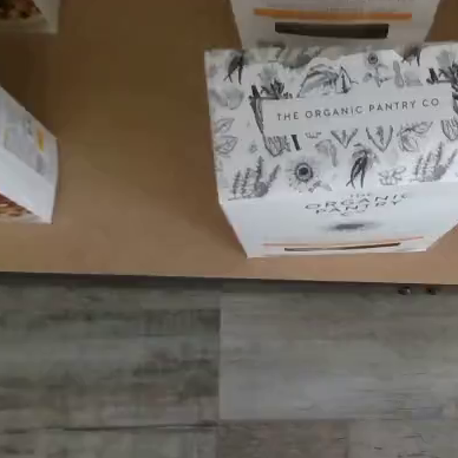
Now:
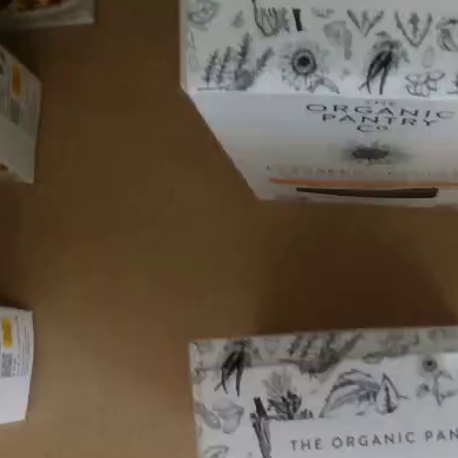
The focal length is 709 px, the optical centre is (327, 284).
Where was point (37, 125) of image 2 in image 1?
out of view
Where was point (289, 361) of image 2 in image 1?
[276, 61]
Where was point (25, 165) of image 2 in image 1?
[49, 14]
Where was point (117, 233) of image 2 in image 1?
[124, 74]
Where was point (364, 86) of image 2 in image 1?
out of view
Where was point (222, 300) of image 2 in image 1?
hidden
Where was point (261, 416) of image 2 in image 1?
[256, 97]
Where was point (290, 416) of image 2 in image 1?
[277, 96]
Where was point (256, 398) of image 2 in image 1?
[253, 85]
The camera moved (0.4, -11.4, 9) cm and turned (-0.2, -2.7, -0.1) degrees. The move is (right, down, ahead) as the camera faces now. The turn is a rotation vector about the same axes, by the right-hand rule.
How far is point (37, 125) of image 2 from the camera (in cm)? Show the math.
In image 1: out of view, so can't triangulate
Depth ≈ 39.2 cm
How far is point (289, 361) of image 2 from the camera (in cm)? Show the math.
In image 1: (276, 61)
Lens distortion: small
With the camera's turn undone = (276, 61) rotated by (0.2, 2.7, 0.1) degrees = (310, 59)
Parallax in y = 59 − 361 = -302 px
Pixels from centre = 59 − 284 = -225 px
Depth = (focal length × move down − pixels from centre × move ahead) / parallax = (709 × (-11.4) − (-225) × 9) / (-302) = (-8082.6 − (-2025)) / (-302) = -6057.6 / (-302) = 20.1 cm
